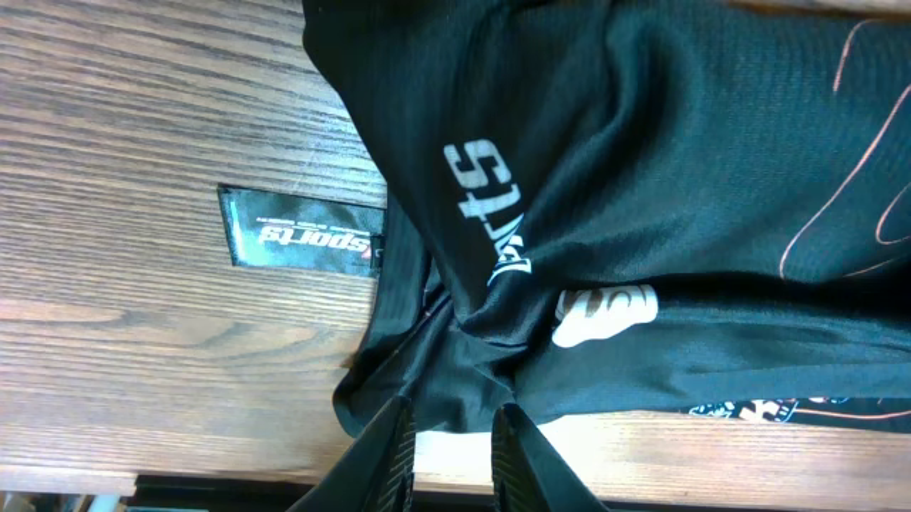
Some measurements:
Question: Does the hand's line of travel pass the small black label @ x=302, y=225 at a distance of 30 millimetres or less?
Answer: No.

Question: In the wrist cam, what up/down offset separates the end effector's pointing axis from the shirt @ x=641, y=171? Reply in plain English.
Answer: Just 48 millimetres up.

Question: Where's the shirt @ x=641, y=171 relative to the claw, left or right? Reply in plain English.
Answer: I'm going with right.

